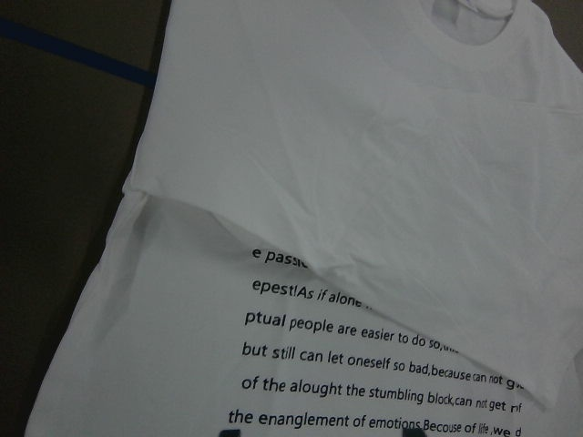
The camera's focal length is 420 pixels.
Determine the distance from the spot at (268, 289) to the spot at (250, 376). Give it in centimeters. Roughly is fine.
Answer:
roughly 6 centimeters
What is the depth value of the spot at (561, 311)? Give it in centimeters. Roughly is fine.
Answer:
roughly 44 centimeters
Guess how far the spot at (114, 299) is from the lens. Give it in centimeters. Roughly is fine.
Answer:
roughly 25 centimeters
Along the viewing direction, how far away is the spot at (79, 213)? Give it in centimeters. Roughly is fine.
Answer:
roughly 24 centimeters
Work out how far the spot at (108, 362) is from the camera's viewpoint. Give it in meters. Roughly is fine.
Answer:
roughly 0.25 meters
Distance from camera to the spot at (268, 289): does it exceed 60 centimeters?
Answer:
nope
